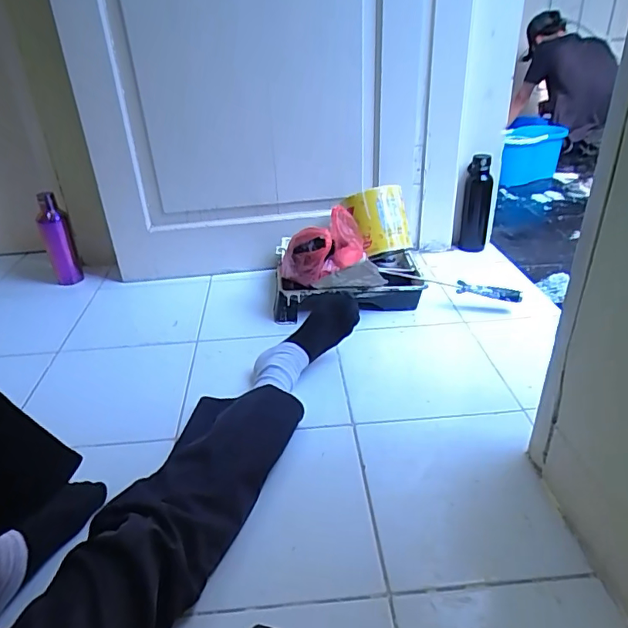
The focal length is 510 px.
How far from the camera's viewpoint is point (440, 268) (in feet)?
4.78

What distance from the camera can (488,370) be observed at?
987 mm

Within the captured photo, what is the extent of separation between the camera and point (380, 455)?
812 mm

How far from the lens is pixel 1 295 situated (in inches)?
54.93

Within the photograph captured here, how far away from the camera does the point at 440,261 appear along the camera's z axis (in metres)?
1.49

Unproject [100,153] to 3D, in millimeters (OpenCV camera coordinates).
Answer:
(-520, -392, 1235)

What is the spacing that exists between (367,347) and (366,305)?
12.9 centimetres

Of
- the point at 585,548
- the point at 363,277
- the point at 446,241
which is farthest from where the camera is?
the point at 446,241

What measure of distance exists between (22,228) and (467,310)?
1156 mm

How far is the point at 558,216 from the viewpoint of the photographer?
1.83 meters

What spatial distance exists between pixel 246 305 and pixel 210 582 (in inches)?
29.32

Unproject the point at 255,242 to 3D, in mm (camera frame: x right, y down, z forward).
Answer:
(-154, -189, 1342)

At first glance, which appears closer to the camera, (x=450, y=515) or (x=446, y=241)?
(x=450, y=515)

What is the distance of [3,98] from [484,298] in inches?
48.35

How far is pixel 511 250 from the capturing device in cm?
172.4

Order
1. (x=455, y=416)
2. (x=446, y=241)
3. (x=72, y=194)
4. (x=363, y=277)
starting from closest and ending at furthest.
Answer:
(x=455, y=416) → (x=363, y=277) → (x=72, y=194) → (x=446, y=241)

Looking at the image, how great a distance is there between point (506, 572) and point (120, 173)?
1.17 m

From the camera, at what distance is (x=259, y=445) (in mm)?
777

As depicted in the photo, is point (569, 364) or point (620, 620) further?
point (569, 364)

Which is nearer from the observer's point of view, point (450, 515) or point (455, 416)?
point (450, 515)

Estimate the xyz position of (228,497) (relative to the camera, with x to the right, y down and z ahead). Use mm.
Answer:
(-111, 239, 661)

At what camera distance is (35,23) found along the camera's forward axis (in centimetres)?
109.4

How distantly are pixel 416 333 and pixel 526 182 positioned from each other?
139.6cm
